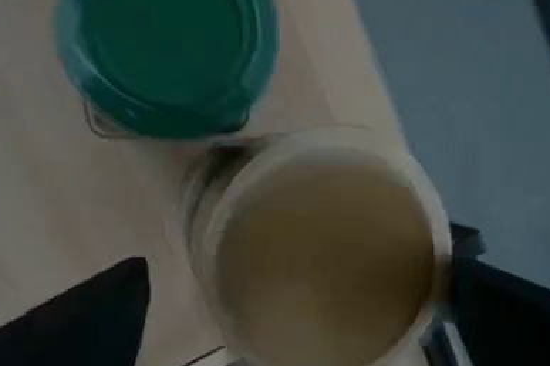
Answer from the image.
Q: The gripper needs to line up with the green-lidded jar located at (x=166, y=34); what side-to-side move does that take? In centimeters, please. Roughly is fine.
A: 3 cm left
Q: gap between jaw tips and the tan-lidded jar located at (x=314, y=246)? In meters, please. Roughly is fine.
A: 0.01 m
